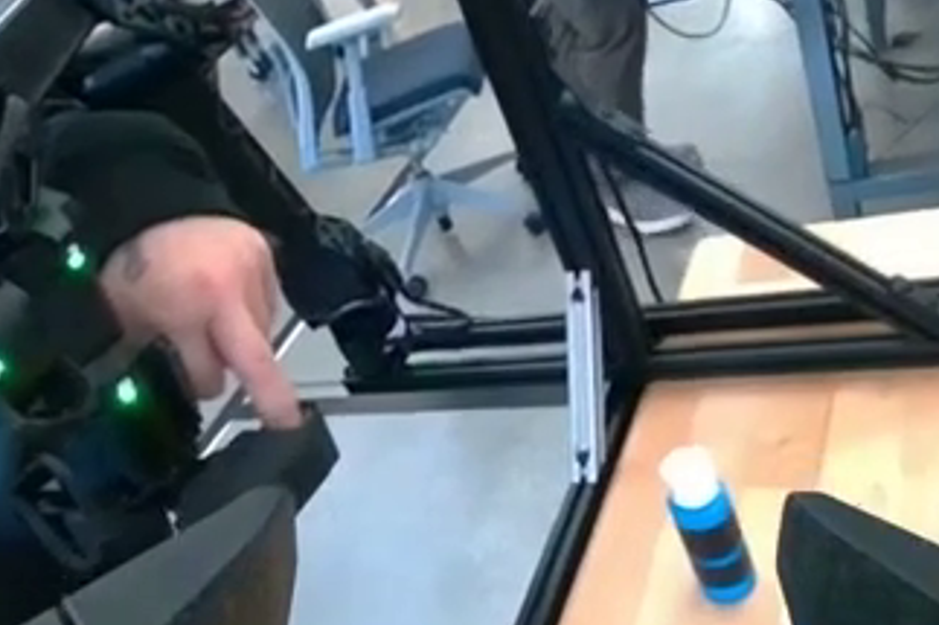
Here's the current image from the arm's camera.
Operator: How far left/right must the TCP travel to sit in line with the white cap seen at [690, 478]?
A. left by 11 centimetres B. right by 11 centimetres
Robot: B
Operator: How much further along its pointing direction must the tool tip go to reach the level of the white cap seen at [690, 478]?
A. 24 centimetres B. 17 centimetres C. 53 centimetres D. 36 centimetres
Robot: D
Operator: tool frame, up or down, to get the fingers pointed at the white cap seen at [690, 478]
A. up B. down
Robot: B
